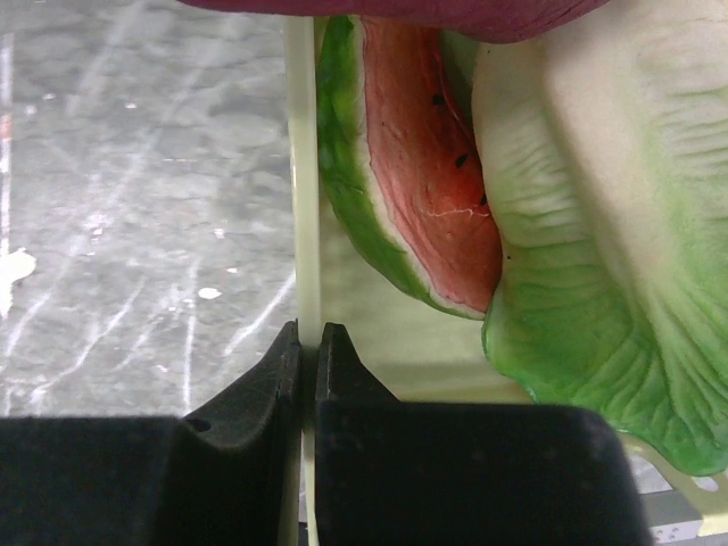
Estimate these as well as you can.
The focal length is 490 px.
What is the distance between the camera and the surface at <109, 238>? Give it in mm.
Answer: The surface at <109, 238> sits about 198 mm away.
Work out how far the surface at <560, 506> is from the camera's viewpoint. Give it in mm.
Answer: About 31 mm from the camera.
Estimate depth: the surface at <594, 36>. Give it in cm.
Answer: It's roughly 12.1 cm from the lens.
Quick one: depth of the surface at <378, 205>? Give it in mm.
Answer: It's about 138 mm away.
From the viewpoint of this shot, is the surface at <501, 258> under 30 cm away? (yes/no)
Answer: Yes
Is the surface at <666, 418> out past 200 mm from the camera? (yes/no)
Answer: No
